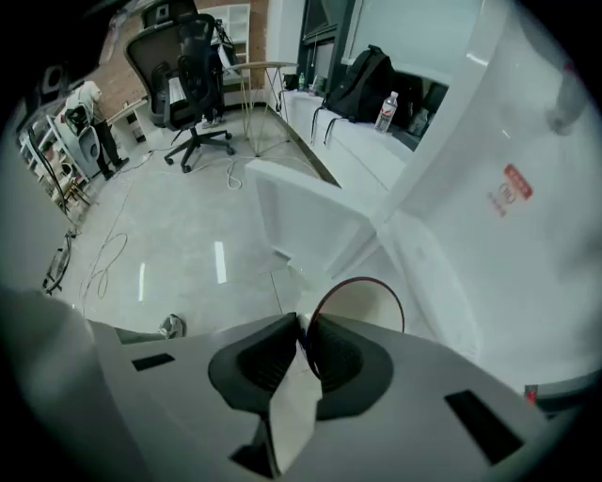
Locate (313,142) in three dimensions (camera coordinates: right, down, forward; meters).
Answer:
(0.074, -0.751, 0.965)

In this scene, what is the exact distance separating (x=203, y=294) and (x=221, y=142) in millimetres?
1178

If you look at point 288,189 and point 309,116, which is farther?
point 309,116

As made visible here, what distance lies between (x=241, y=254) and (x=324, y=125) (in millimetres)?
933

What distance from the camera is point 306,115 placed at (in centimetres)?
93.7

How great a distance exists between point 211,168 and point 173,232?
0.61 metres

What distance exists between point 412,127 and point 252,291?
130.9cm

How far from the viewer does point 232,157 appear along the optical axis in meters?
1.02

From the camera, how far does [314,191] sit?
257mm

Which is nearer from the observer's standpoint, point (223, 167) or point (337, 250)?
point (337, 250)

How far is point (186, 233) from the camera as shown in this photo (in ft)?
2.04

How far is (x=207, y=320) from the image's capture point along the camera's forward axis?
446mm

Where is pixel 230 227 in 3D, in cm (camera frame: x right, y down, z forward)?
(-37.2, -6.7, 67.4)

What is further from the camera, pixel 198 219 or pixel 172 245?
pixel 198 219

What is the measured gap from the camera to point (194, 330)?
41.5cm

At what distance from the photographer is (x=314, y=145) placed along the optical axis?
3.174 ft

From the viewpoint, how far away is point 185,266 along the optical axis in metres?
0.54

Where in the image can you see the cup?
[364,303]
